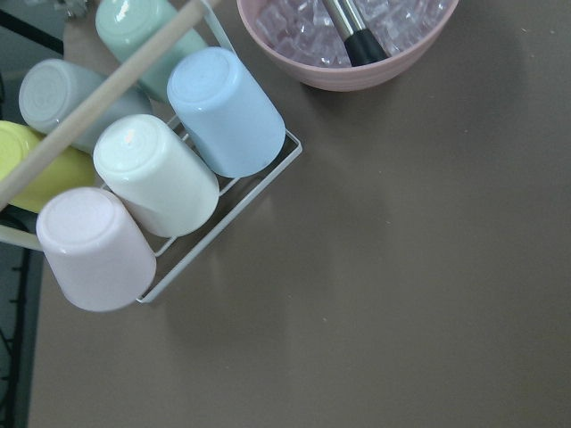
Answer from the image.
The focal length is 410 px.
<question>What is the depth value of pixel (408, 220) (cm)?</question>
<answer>39.4 centimeters</answer>
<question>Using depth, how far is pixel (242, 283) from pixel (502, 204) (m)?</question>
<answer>0.256 meters</answer>
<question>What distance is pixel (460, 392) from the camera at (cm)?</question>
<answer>35.3 centimeters</answer>
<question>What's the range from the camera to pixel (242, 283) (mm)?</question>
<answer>410 millimeters</answer>
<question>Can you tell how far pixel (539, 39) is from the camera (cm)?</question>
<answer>41.0 centimeters</answer>
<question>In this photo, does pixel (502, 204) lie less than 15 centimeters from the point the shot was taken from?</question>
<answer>no</answer>
